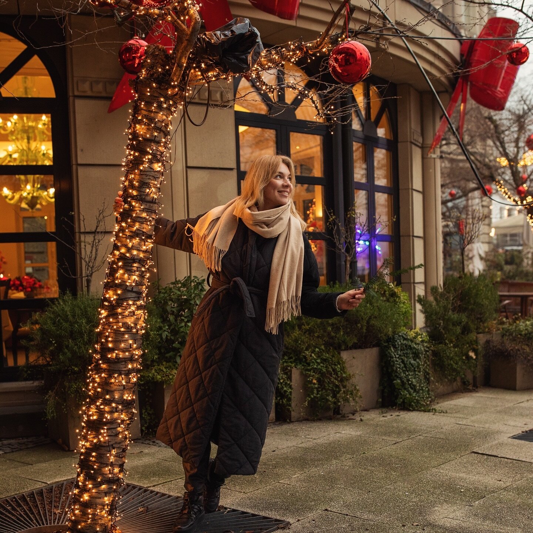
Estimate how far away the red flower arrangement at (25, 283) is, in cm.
748.0
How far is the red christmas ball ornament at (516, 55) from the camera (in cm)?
747.3
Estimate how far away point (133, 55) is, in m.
5.70
